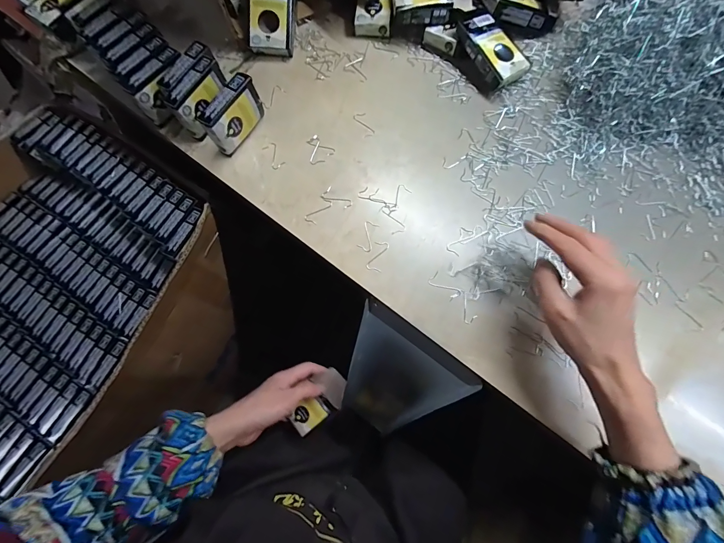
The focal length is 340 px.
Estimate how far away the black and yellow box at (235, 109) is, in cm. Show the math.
Edge pixels: (253, 84), (208, 136)
Actual span ≈ 7.9 cm
Span in the image = √((253 − 208)² + (136 − 84)²) = 69 px
Distance = focal length × actual span / span in the image = 340 × 7.9 / 69 = 38.9 cm
